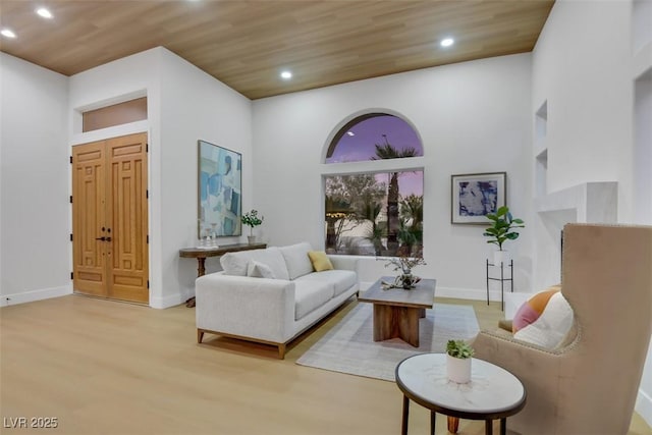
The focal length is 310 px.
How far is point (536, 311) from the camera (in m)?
1.687
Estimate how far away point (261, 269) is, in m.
3.031
